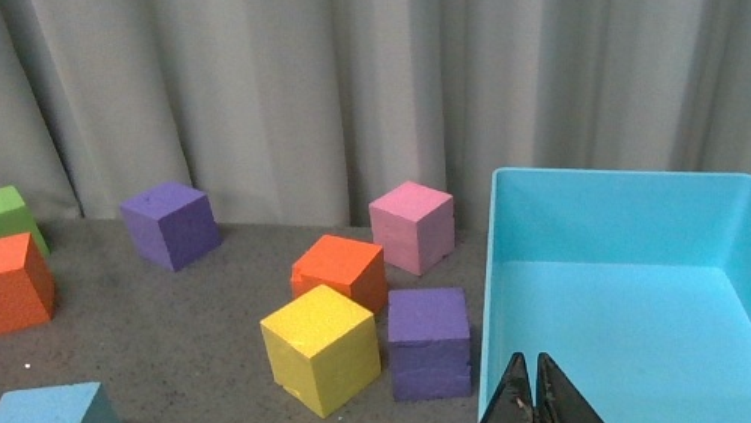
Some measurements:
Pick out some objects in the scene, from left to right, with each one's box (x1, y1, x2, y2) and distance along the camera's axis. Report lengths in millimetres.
- purple cube: [120, 182, 221, 271], 588 mm
- yellow cube: [260, 285, 381, 418], 410 mm
- orange cube: [290, 235, 387, 313], 494 mm
- pink cube: [369, 181, 455, 275], 572 mm
- purple cube: [388, 288, 471, 400], 427 mm

